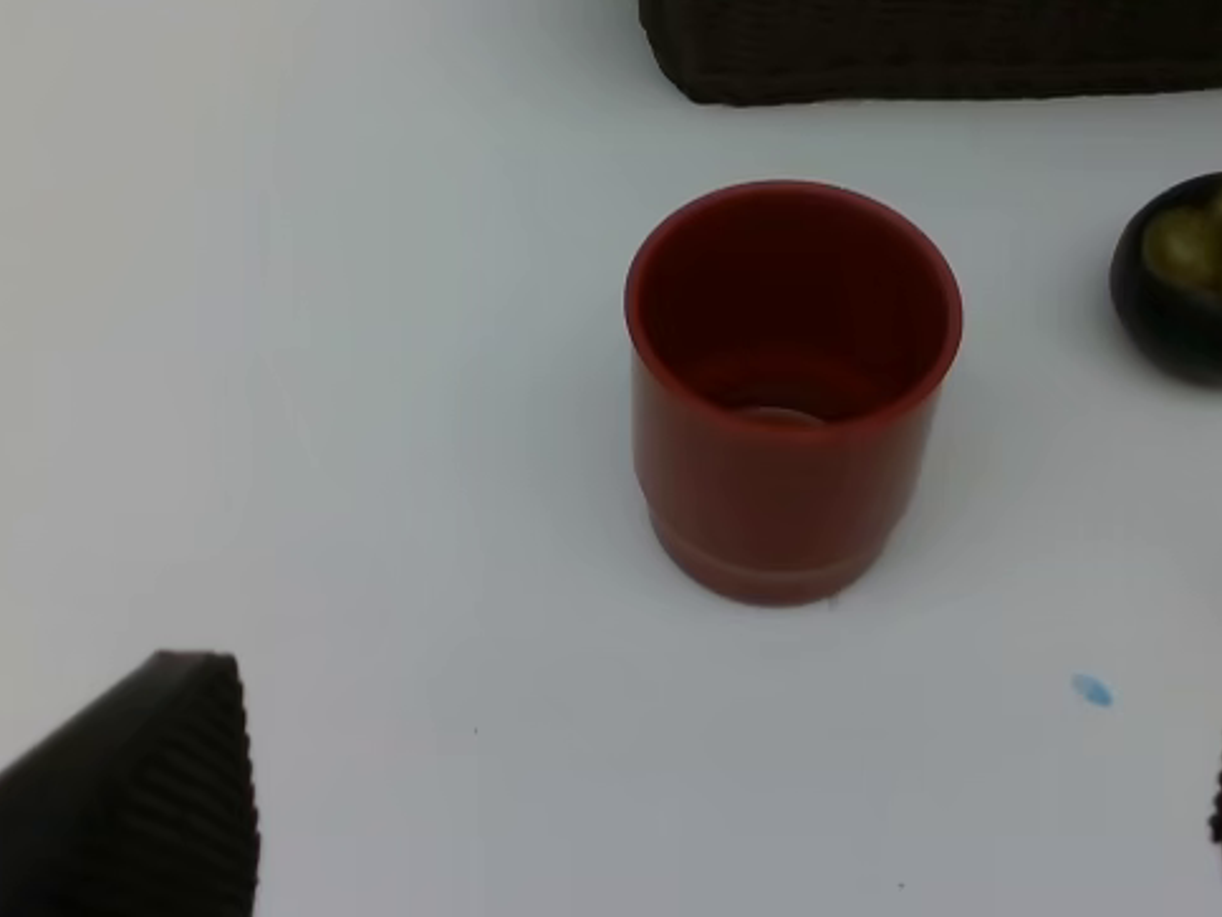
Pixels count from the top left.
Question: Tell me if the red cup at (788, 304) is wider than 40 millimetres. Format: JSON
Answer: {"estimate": true}

